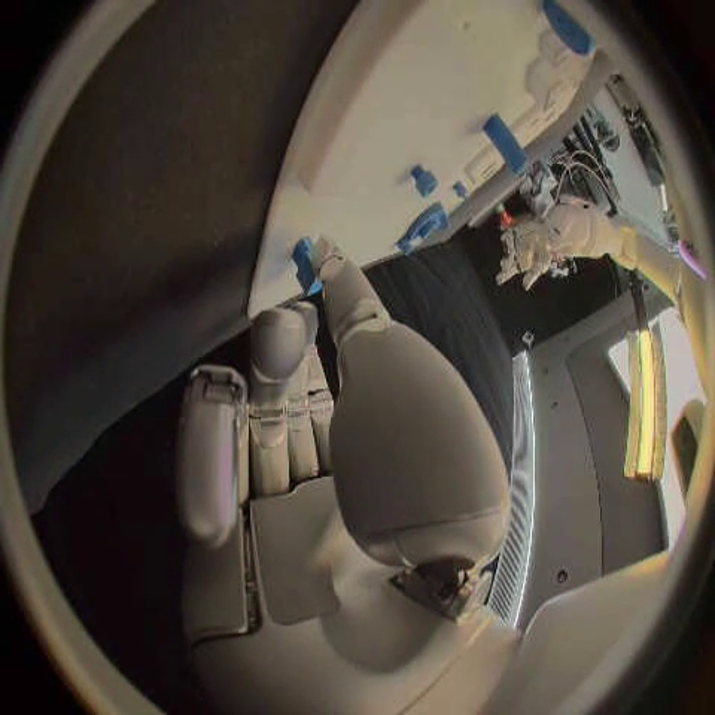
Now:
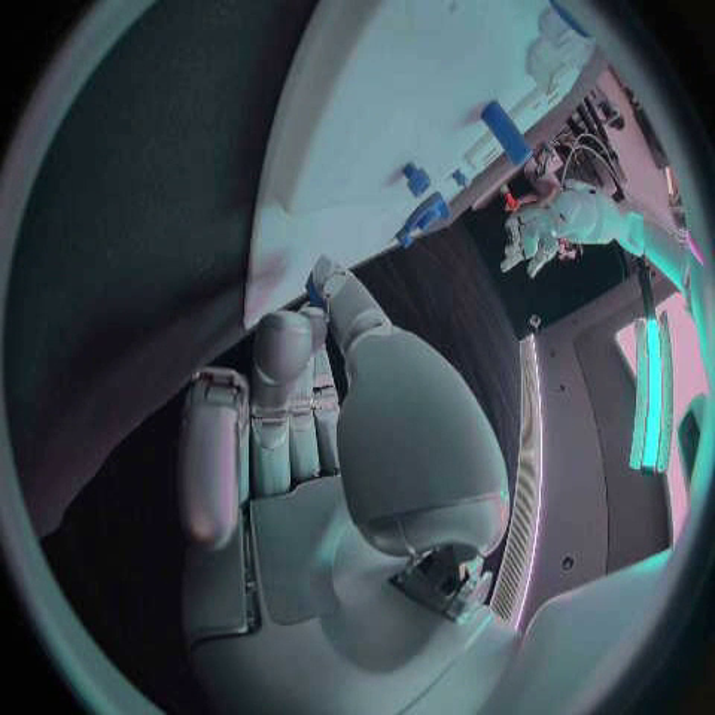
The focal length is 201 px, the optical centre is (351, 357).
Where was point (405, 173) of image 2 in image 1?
[414, 174]
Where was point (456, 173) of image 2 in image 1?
[457, 185]
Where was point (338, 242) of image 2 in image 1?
[345, 240]
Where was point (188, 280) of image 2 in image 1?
[200, 252]
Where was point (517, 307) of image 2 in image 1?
[511, 323]
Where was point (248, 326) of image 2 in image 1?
[251, 316]
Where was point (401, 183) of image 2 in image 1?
[409, 184]
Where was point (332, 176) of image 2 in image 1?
[352, 164]
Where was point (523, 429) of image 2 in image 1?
[516, 447]
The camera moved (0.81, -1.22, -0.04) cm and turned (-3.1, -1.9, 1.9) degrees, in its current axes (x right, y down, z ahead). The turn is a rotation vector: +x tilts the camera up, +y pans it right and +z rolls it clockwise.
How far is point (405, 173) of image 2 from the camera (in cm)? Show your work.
Same point in image 1: (414, 174)
Lens distortion: too large to triangulate
Depth ≈ 10.0 cm
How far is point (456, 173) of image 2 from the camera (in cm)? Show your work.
Same point in image 1: (457, 185)
Lens distortion: too large to triangulate
Depth ≈ 18.9 cm
